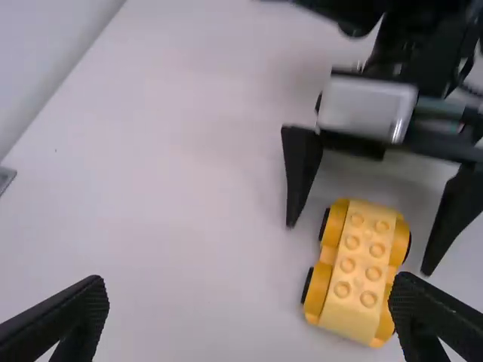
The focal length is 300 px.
Q: Determine whether the studded yellow car located at (358,270) is within 30 centimetres of the end-effector fingertips. Format: JSON
A: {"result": true}
